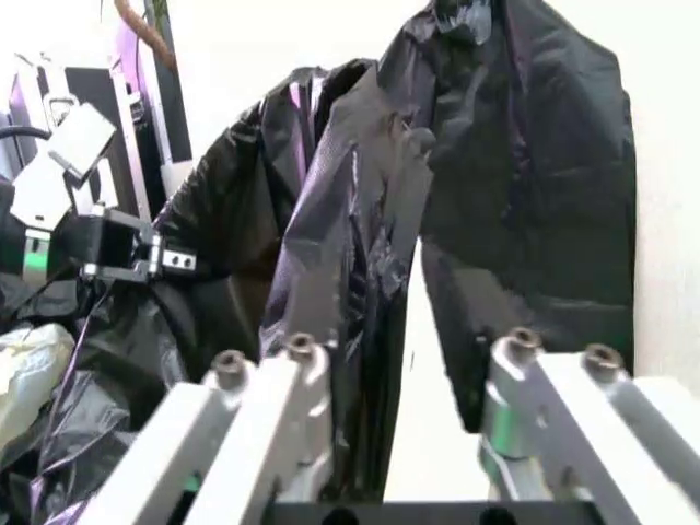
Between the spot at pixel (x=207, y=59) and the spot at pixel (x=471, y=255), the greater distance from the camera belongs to the spot at pixel (x=207, y=59).
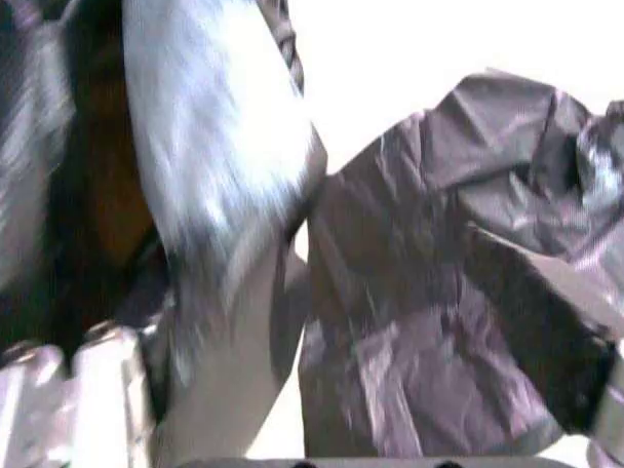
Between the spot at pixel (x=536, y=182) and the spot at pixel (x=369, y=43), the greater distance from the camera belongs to the spot at pixel (x=369, y=43).
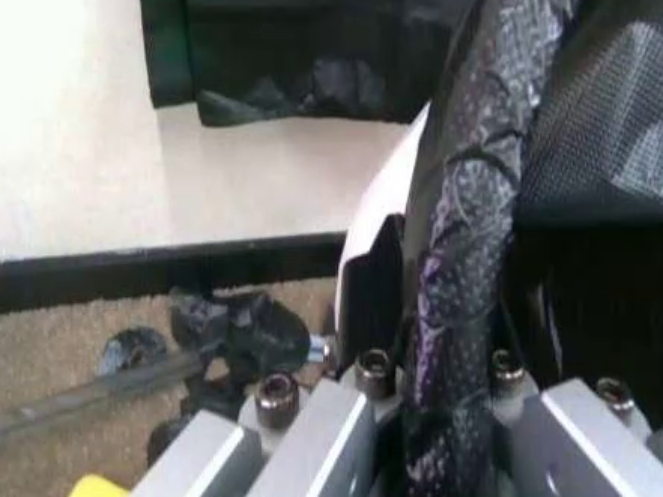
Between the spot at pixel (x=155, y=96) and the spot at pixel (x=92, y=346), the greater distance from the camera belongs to the spot at pixel (x=92, y=346).
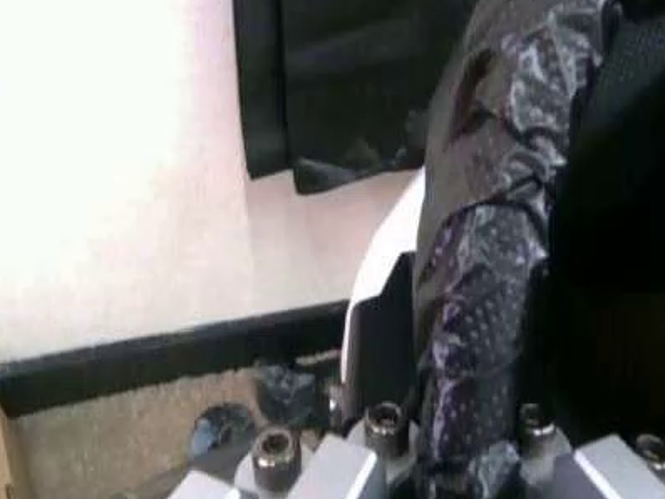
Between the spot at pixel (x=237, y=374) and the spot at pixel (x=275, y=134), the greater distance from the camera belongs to the spot at pixel (x=237, y=374).
